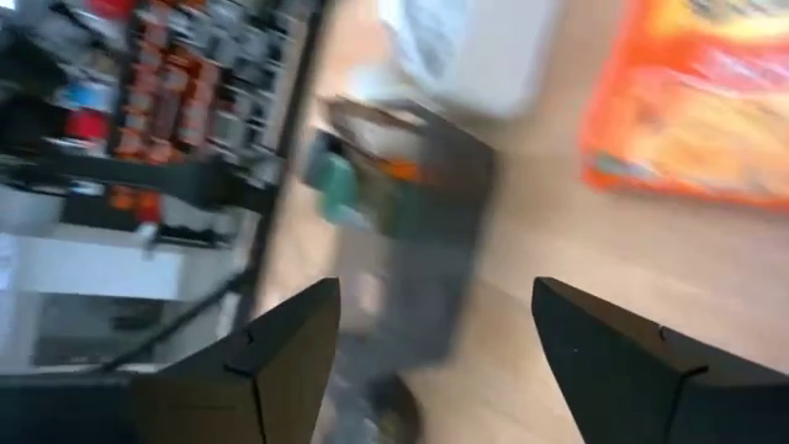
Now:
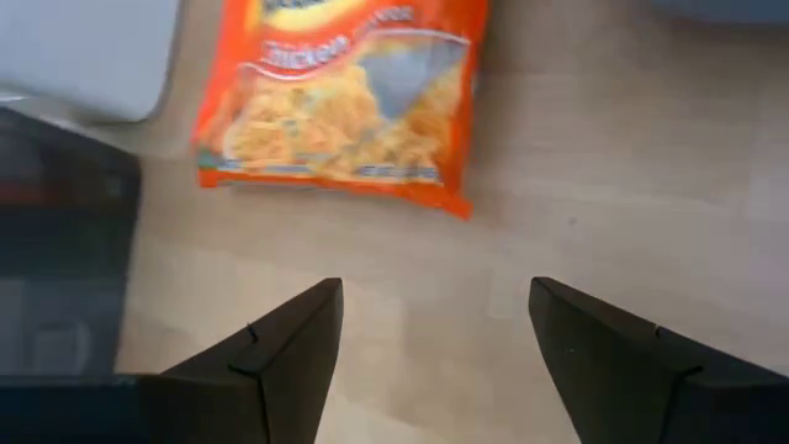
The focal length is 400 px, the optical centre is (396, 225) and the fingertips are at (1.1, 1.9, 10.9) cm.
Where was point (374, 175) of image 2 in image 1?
out of view
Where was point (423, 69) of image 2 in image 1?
out of view
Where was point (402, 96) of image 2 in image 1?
out of view
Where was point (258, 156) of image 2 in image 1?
[689, 169]
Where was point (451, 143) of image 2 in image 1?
out of view
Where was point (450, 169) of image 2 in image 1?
out of view
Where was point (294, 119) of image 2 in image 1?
[750, 136]
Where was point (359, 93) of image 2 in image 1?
out of view
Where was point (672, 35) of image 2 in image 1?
out of view
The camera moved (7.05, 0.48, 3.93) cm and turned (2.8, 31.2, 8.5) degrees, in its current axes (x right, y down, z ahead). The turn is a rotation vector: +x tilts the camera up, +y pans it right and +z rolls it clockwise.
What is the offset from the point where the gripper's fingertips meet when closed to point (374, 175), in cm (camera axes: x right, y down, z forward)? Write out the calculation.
In image 1: out of view, so can't triangulate
Depth ~ 14.0 cm
Right of the camera = (x - centre x) * depth / focal length = (374 - 396) * 14.0 / 400 = -0.8 cm
Down from the camera = (y - centre y) * depth / focal length = (175 - 225) * 14.0 / 400 = -1.8 cm
From the fingertips = (right, down, depth) - fingertips = (-0.8, -1.8, 14.0) - (1.1, 1.9, 10.9) = (-1.9, -3.7, 3.1) cm
Between the fingers? no
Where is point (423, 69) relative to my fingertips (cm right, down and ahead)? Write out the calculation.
In image 1: out of view, so can't triangulate
Depth ~ 13.6 cm
Right of the camera = (x - centre x) * depth / focal length = (423 - 396) * 13.6 / 400 = 0.9 cm
Down from the camera = (y - centre y) * depth / focal length = (69 - 225) * 13.6 / 400 = -5.3 cm
From the fingertips = (right, down, depth) - fingertips = (0.9, -5.3, 13.6) - (1.1, 1.9, 10.9) = (-0.2, -7.2, 2.7) cm
Between the fingers? no
